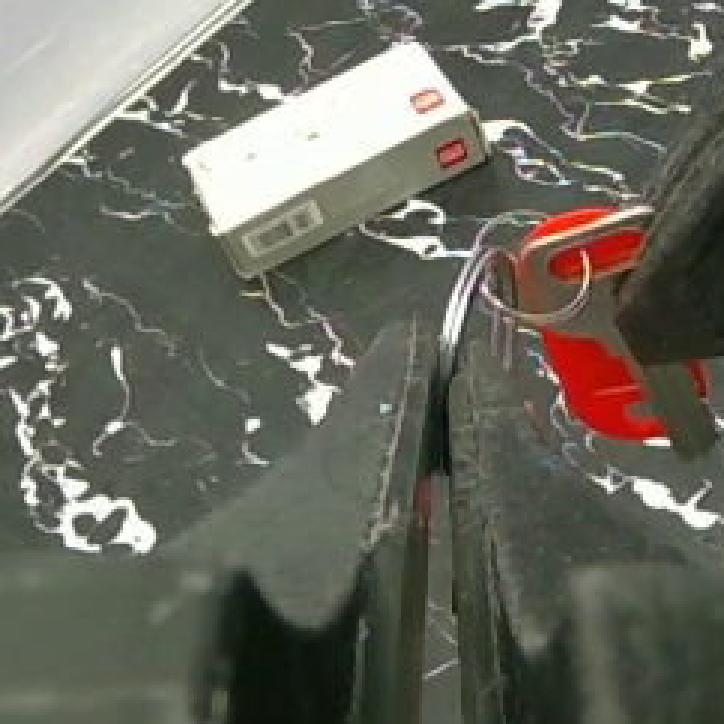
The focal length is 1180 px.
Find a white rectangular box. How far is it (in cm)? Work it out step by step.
Position in the image: (333, 160)
Opposite edges: (208, 220), (459, 92)
Size in the image = sqrt((459 - 208)**2 + (220 - 92)**2) = 282 px
Real size ~ 11.2 cm
Depth = focal length * real size / size in the image = 1180 * 11.2 / 282 = 46.9 cm
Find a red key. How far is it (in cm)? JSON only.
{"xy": [596, 366], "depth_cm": 17.8}
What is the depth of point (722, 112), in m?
0.154
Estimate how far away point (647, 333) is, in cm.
16.5
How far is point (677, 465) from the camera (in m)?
0.382
